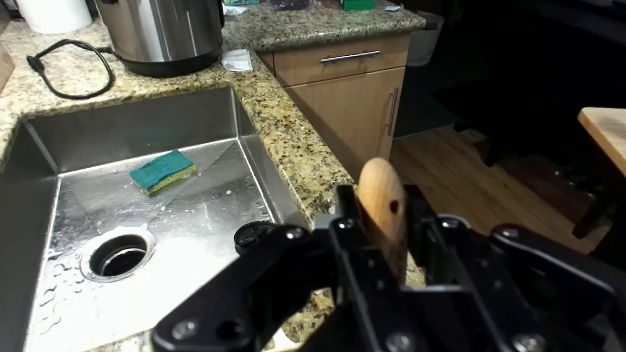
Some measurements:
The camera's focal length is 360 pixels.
What's the distance from my viewpoint to the teal-and-yellow rectangular sponge near <164, 170>? Roughly is fine. Answer: 743 millimetres
how long the teal-and-yellow rectangular sponge near <164, 170> in real life
Roughly is fine. Answer: 112 millimetres
Can you tell how far the rectangular stainless-steel sink near <186, 120> is from the camera? Roughly is fine. Answer: 786 millimetres
